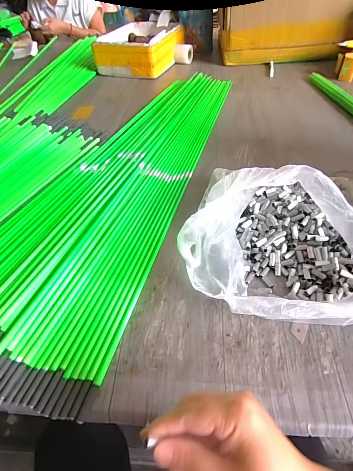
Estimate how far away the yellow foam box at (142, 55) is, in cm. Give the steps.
Endpoints: (92, 43), (184, 43)
Real size ≈ 33.1 cm
Size in the image = 184 − 92 = 92 px
Focal length ≈ 300 px
Distance from the camera = focal length × real size / size in the image = 300 × 33.1 / 92 = 107.9 cm
